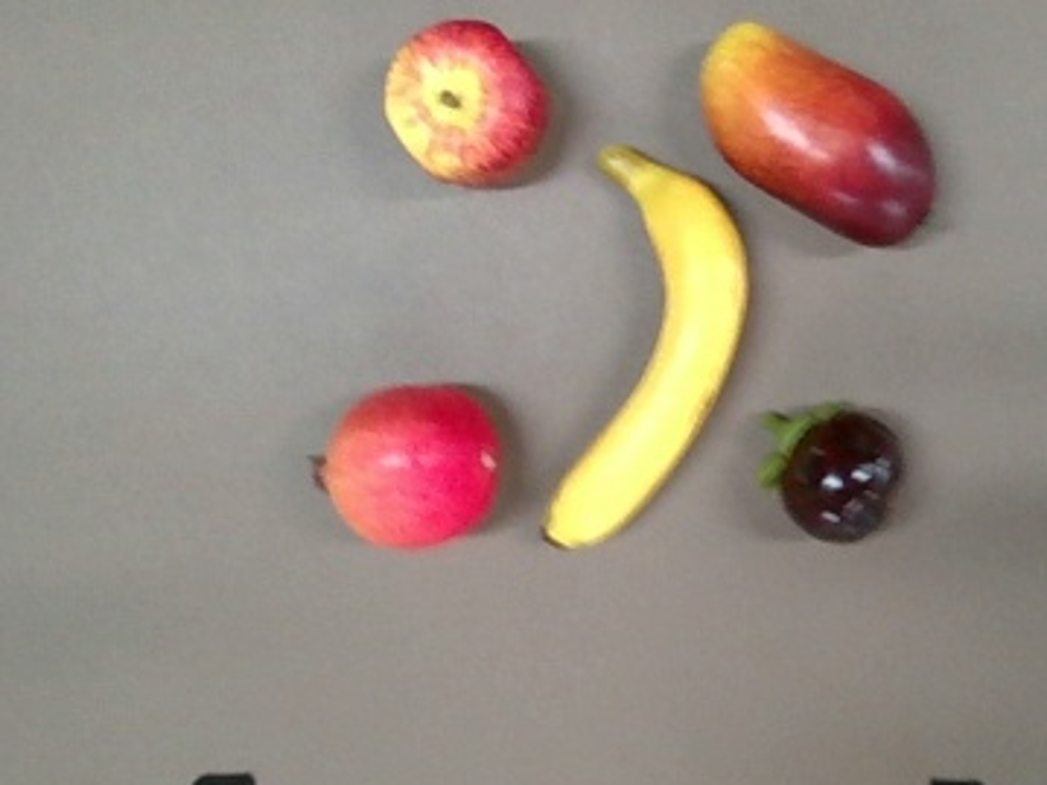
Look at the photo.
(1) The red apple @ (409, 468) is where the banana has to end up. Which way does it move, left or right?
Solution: left
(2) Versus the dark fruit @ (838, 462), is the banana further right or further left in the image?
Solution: left
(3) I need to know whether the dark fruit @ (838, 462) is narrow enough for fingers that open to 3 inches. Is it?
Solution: yes
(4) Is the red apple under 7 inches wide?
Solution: yes
